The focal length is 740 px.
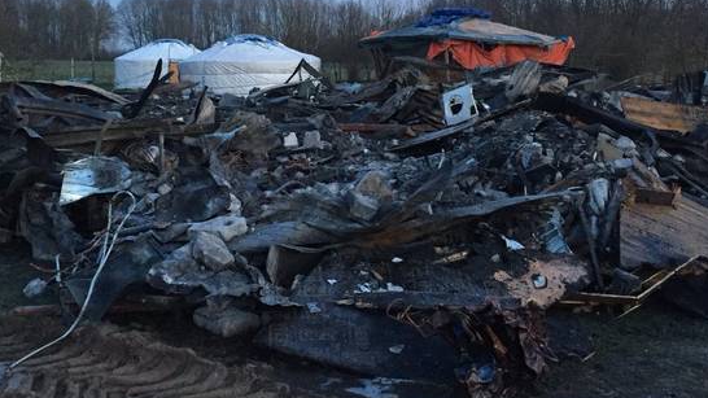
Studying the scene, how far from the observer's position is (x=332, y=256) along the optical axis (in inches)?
187

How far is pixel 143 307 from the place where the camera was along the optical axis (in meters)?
4.63

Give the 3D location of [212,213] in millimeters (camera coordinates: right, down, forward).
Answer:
(-1101, 109, 5714)

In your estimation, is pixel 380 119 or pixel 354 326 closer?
pixel 354 326

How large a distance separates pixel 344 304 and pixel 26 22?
111 feet

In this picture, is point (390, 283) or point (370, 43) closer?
point (390, 283)

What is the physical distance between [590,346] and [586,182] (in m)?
2.01

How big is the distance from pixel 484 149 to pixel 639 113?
3.47 meters

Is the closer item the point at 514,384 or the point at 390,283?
the point at 514,384

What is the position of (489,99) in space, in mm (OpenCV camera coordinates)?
(1941, -1432, 10517)

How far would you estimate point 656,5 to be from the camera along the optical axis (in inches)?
1202

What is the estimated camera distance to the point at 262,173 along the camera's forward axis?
7280 mm

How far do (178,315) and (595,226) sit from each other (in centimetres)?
313

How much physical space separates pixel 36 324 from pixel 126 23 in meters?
54.0

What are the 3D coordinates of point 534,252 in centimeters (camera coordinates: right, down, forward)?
(124, 36, 506)

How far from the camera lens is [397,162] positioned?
25.7 feet

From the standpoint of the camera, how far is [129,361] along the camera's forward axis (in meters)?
4.10

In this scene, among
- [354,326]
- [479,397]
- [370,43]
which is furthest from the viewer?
[370,43]

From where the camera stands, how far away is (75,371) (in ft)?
12.9

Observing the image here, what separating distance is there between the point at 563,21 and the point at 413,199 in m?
29.3

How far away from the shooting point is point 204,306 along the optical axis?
14.8 ft

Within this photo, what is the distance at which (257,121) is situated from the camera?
26.6ft

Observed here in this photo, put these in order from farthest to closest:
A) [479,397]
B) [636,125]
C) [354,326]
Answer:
1. [636,125]
2. [354,326]
3. [479,397]
